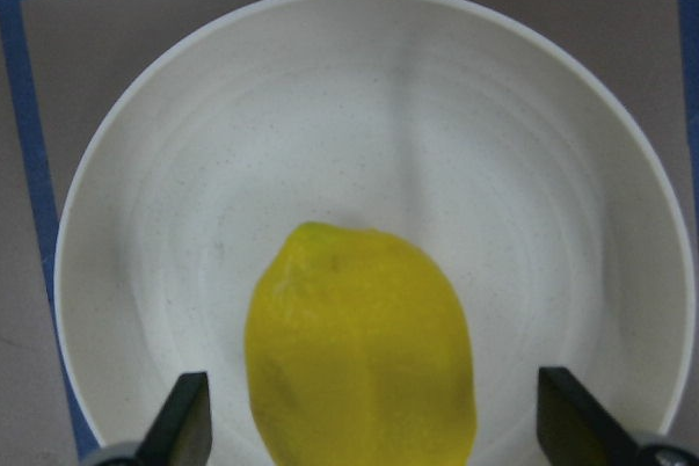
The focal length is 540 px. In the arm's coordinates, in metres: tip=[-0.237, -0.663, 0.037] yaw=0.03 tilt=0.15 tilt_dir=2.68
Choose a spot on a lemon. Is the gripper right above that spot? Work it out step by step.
Lemon: pixel (359, 355)
Spot straight below the gripper: (370, 381)
Offset right in the picture ≈ -0.001 m
Offset up in the picture ≈ 0.016 m
Picture right, in the arm's axes = (cos(yaw), sin(yaw)) = (cos(0.03), sin(0.03)) = (1.000, 0.030)
Picture up, in the arm's axes = (-sin(yaw), cos(yaw)) = (-0.030, 1.000)
Move = offset right × picture right + offset up × picture up = -0.001 × (1.000, 0.030) + 0.016 × (-0.030, 1.000) = (-0.001, 0.016) m
New position = tip + move = (-0.237, -0.663) + (-0.001, 0.016) = (-0.238, -0.647) m
Length of the move = √((-0.001)² + 0.016²) = 0.016 m
Lined up (within 0.02 m)? 0.016 < 0.02, so yes
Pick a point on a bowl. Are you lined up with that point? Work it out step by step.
Bowl: pixel (403, 111)
Spot straight below the gripper: (370, 381)
Offset right in the picture ≈ 0.012 m
Offset up in the picture ≈ 0.082 m
Picture right, in the arm's axes = (cos(yaw), sin(yaw)) = (cos(0.03), sin(0.03)) = (1.000, 0.030)
Picture up, in the arm's axes = (-sin(yaw), cos(yaw)) = (-0.030, 1.000)
Move = offset right × picture right + offset up × picture up = 0.012 × (1.000, 0.030) + 0.082 × (-0.030, 1.000) = (0.010, 0.082) m
New position = tip + move = (-0.237, -0.663) + (0.010, 0.082) = (-0.227, -0.581) m
Length of the move = √(0.010² + 0.082²) = 0.083 m
Lined up (within 0.02 m)? 0.083 ≥ 0.02, so no
